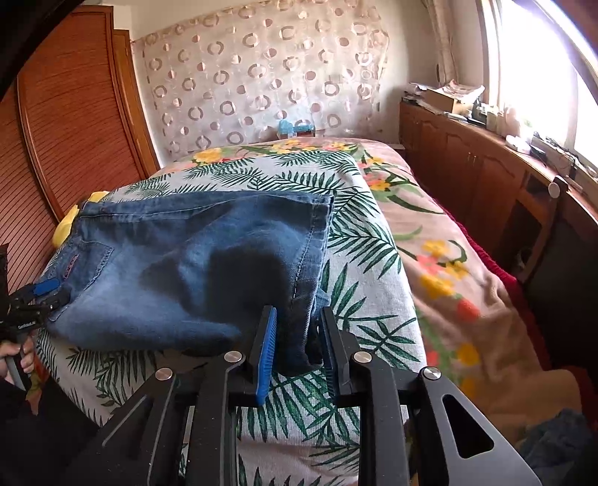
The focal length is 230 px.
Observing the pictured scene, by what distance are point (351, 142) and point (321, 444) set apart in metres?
1.415

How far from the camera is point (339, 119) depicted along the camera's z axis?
172.2 cm

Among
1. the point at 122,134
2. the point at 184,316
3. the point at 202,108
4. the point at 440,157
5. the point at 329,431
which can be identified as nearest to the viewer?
the point at 329,431

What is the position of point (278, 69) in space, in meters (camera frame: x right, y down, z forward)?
(-0.143, -1.509, 1.460)

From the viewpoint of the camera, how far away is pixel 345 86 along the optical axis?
1.521 meters

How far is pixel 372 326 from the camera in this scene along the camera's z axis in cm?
14.7

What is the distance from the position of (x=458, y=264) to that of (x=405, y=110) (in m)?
1.685

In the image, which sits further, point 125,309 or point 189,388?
point 125,309

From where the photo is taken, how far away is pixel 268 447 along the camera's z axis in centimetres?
10.3

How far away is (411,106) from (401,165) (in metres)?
0.930

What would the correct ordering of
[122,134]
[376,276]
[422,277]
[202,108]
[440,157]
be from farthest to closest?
[202,108]
[440,157]
[122,134]
[422,277]
[376,276]

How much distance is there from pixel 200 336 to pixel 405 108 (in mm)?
2100

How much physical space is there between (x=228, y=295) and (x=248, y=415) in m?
0.078

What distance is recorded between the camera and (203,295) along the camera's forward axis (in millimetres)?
148

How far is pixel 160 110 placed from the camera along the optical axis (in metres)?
1.610

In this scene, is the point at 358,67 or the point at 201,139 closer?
the point at 358,67

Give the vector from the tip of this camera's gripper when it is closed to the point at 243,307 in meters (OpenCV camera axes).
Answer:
(-0.032, -0.006, 0.007)

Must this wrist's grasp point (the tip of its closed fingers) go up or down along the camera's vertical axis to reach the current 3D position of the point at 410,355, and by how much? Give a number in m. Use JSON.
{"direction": "down", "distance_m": 0.027}

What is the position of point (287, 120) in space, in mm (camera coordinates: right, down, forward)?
(-68, -1155, 1773)

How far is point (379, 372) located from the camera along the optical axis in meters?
0.067

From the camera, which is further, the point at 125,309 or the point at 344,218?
the point at 344,218

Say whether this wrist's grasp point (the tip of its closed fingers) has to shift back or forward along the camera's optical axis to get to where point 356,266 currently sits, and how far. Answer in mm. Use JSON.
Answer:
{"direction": "forward", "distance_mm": 57}

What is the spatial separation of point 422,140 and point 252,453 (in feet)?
6.128

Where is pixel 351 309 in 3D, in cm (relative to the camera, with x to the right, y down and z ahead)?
(3.9, 3.7, 15.8)

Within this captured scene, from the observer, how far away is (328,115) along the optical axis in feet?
5.620

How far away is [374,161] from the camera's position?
1005 millimetres

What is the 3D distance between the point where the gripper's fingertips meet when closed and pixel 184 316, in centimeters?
7.3
